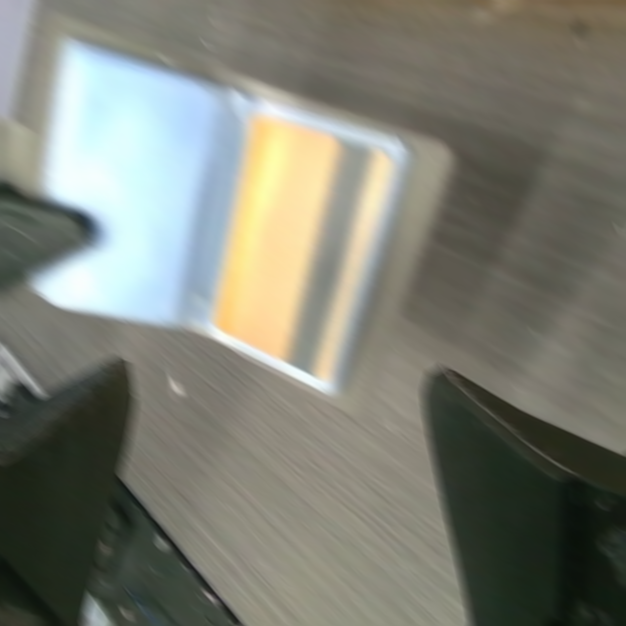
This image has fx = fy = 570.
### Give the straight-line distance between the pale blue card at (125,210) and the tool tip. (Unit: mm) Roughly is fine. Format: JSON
{"estimate_mm": 104}

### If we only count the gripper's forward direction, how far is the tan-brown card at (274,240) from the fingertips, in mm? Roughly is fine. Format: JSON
{"estimate_mm": 71}

